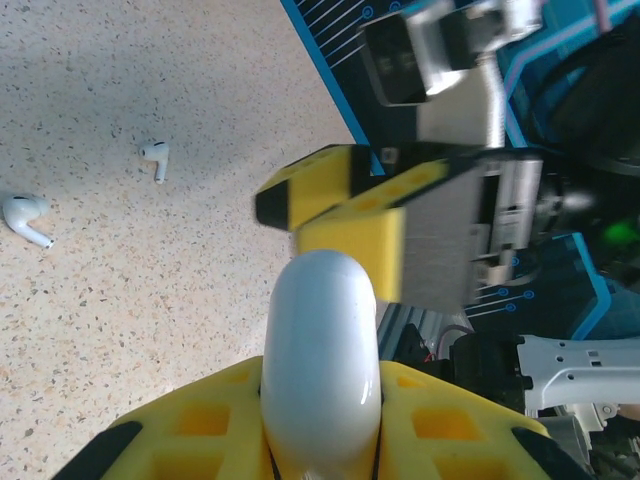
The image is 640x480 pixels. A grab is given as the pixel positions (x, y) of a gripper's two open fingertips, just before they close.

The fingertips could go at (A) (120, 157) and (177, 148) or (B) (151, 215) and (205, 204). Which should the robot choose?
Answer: A

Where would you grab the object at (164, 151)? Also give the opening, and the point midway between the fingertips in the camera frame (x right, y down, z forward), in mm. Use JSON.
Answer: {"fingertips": [[133, 175], [172, 140]], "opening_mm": 56, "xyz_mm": [-131, -65, 306]}

